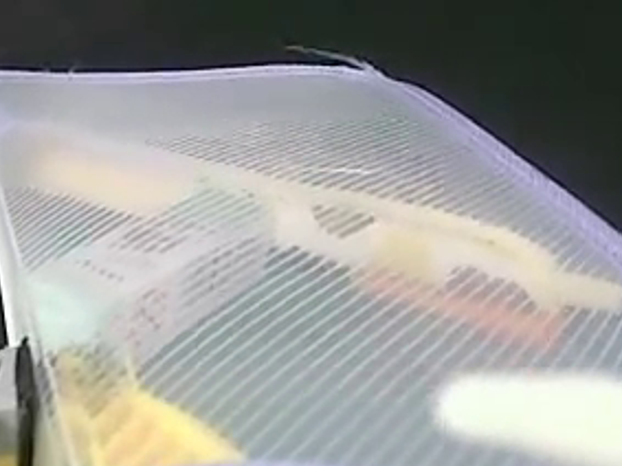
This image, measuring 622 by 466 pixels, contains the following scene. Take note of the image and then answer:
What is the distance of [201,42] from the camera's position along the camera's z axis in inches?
12.51

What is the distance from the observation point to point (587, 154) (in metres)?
0.33

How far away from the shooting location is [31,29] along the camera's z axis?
0.31 metres

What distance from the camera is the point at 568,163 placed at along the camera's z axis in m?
0.33

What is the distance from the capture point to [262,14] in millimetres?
323

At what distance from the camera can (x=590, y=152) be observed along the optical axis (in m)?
0.34

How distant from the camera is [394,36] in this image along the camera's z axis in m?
0.33

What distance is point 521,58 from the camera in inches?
13.22

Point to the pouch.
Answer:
(339,271)
